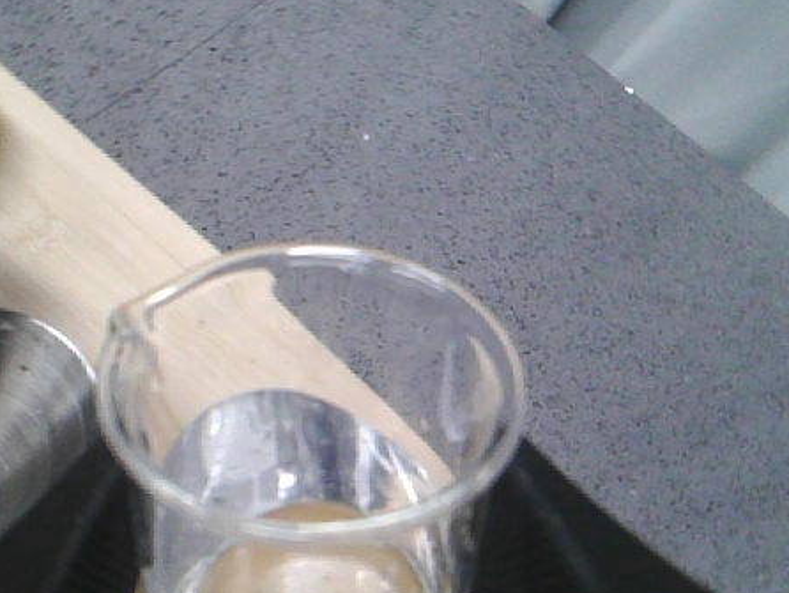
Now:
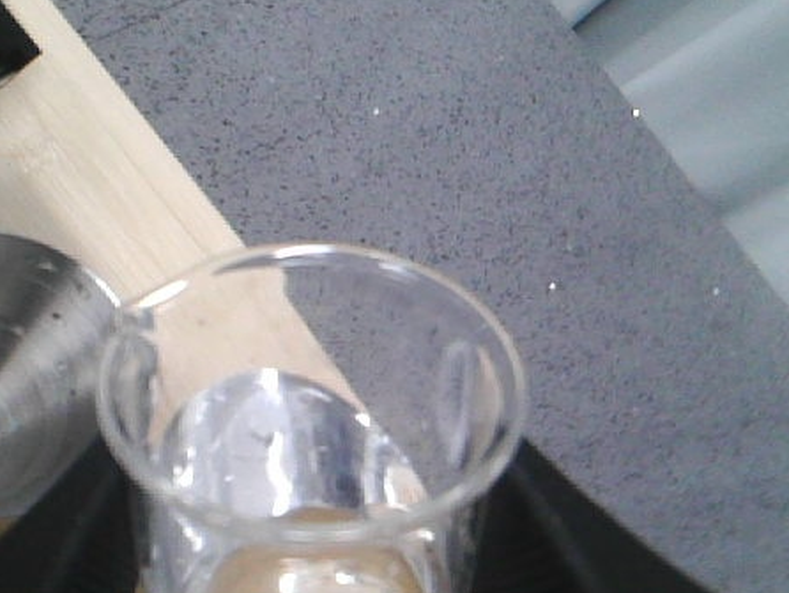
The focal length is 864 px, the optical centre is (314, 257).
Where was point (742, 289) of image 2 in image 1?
[775, 240]
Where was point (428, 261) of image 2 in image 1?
[444, 268]
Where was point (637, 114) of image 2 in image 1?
[630, 91]
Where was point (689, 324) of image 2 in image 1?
[726, 284]
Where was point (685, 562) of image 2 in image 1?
[773, 522]
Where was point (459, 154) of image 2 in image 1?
[456, 162]
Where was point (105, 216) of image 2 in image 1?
[116, 280]
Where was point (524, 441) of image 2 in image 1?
on the gripper
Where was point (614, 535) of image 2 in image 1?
on the gripper
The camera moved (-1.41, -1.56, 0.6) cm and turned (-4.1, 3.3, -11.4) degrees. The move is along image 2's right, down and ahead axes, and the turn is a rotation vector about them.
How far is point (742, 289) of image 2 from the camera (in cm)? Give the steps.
Match in image 1: (775, 240)
Lens distortion: small
With the camera's turn undone = (775, 240) rotated by (4.1, -3.3, 11.4) degrees = (714, 264)
Disparity in x = 714 - 742 = -28 px
Pixels from centre = 714 - 314 = 400 px
Depth = (focal length * move right - pixels from centre * move ahead) / disparity = (864 * (-1.41) - 400 * 0.6) / (-28) = (-1218.24 - 240) / (-28) = -1458.24 / (-28) = 52.1 cm
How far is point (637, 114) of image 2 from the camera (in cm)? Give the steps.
Match in image 1: (630, 91)
Lens distortion: small
With the camera's turn undone = (630, 91) rotated by (4.1, -3.3, 11.4) degrees = (611, 91)
Disparity in x = 611 - 637 = -26 px
Pixels from centre = 611 - 314 = 297 px
Depth = (focal length * move right - pixels from centre * move ahead) / disparity = (864 * (-1.41) - 297 * 0.6) / (-26) = (-1218.24 - 178.2) / (-26) = -1396.44 / (-26) = 53.7 cm
